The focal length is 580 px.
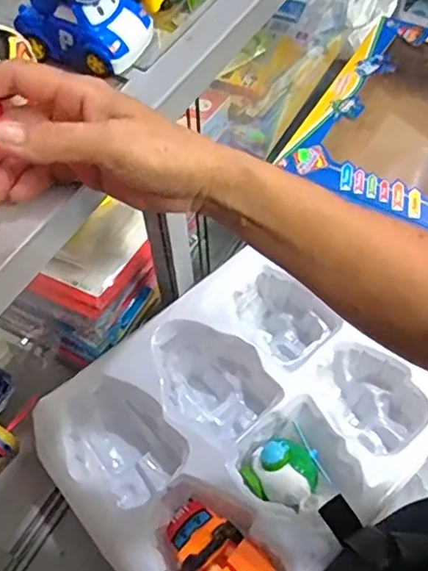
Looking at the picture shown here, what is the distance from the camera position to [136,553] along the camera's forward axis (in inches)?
20.64

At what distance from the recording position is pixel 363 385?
63.8 centimetres

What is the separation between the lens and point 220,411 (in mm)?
639

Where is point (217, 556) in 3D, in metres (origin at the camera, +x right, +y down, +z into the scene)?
(0.004, 0.244, 0.533)

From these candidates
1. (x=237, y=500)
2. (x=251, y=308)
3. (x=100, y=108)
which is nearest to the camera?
(x=100, y=108)

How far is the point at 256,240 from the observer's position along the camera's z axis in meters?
0.363

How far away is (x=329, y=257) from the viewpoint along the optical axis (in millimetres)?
352

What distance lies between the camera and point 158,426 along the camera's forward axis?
0.589 m

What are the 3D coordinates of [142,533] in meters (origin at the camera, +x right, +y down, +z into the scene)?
(-0.064, 0.222, 0.532)

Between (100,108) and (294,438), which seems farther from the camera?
(294,438)

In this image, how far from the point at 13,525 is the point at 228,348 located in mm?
273

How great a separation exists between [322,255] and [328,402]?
0.971 ft

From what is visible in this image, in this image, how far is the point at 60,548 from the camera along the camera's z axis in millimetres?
601

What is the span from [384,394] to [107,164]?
435mm

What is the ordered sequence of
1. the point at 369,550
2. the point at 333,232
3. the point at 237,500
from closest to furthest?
the point at 333,232, the point at 369,550, the point at 237,500

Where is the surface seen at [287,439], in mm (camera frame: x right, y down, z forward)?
(75, 156, 591)

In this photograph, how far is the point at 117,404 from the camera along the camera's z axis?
0.618m

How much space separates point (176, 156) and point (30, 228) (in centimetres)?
11.1

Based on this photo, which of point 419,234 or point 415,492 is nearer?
point 419,234

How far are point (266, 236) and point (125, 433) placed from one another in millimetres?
357

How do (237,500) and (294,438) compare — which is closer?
(237,500)

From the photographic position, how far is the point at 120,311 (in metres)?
0.645

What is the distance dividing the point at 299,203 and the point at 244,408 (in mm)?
338
